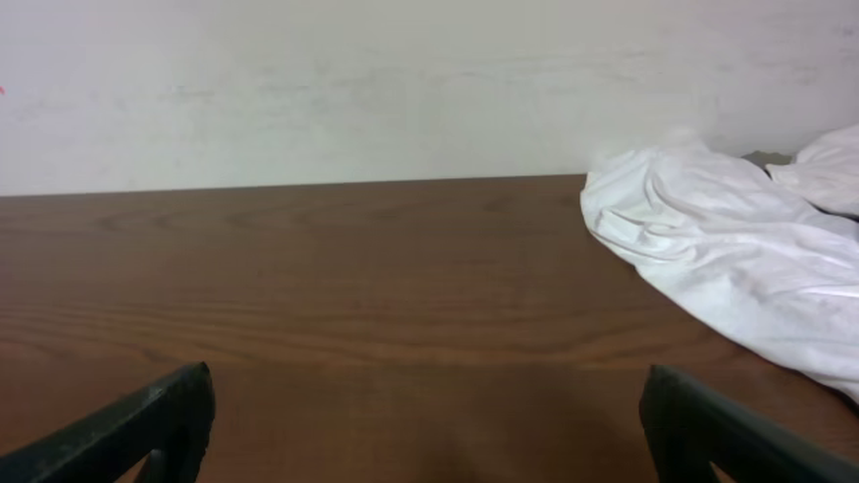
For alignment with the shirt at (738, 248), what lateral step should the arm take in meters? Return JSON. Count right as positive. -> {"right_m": 0.263}
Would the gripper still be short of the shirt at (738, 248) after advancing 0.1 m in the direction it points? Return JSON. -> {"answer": true}
